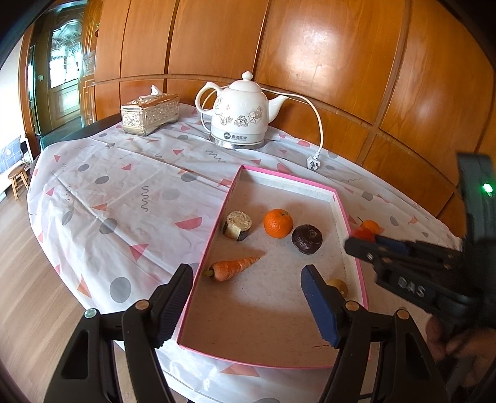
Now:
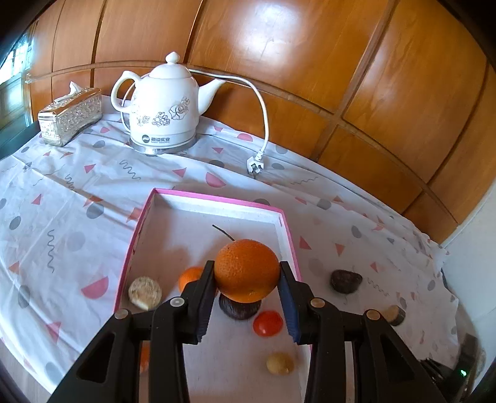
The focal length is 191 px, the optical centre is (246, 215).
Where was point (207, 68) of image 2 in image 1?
[271, 86]
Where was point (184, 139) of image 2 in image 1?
[257, 140]
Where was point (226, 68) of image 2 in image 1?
[286, 87]
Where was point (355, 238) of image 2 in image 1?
[393, 225]
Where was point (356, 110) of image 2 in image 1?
[390, 120]
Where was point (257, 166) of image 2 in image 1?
[315, 164]
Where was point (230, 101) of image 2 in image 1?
[290, 114]
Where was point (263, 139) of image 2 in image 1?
[318, 144]
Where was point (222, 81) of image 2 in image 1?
[285, 97]
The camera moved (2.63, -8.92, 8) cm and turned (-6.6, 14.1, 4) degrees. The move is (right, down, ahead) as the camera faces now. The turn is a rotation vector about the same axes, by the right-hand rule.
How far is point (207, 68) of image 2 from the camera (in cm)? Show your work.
In image 1: (271, 86)
Lens distortion: too large to triangulate
Depth by eye ≈ 34.3 cm
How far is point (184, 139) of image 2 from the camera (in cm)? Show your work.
In image 1: (257, 140)
Lens distortion: too large to triangulate
Depth by eye ≈ 34.7 cm
